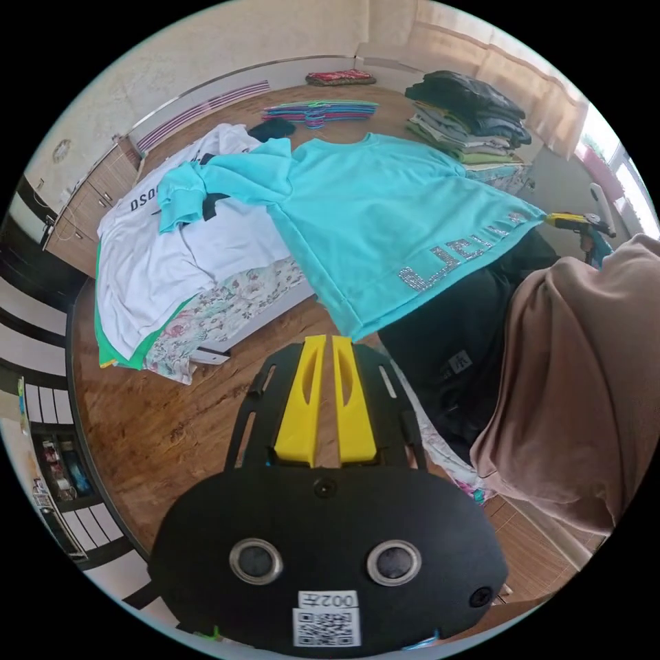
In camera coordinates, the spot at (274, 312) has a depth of 95.7 centimetres.
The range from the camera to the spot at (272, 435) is 6.5 centimetres.
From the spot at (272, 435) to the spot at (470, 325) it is 29.5 centimetres.
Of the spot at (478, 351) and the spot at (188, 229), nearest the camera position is the spot at (478, 351).
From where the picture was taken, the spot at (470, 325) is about 24.6 centimetres away.
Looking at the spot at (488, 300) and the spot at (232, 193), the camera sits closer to the spot at (488, 300).
